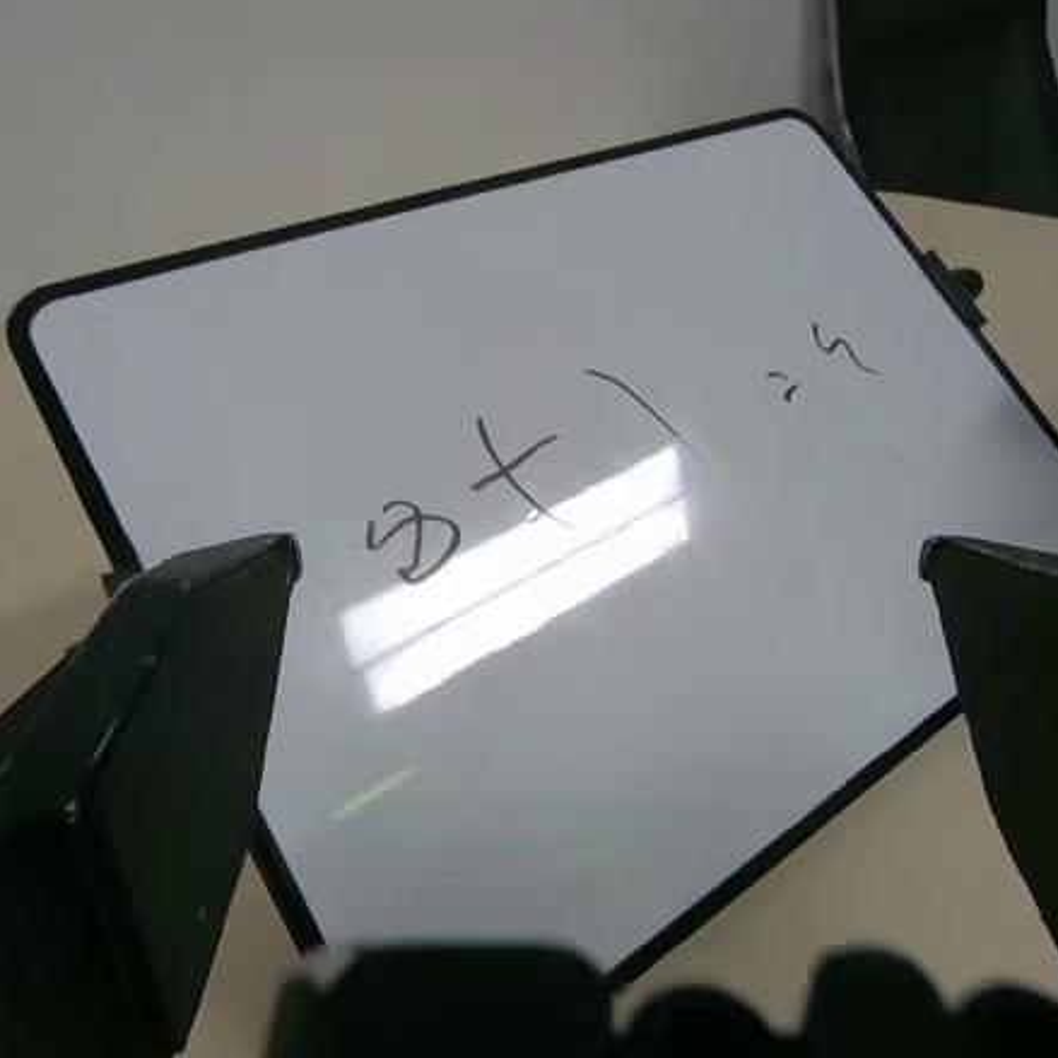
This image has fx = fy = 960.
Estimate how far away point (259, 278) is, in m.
0.248
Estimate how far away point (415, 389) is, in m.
0.249
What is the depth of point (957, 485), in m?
0.298
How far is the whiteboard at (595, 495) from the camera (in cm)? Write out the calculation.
True size ≈ 20.4 cm
Endpoints: (448, 190), (770, 856)
Size in the image = √((770 − 448)² + (856 − 190)²) = 740 px
Depth = focal length × true size / size in the image = 960 × 20.4 / 740 = 26.5 cm
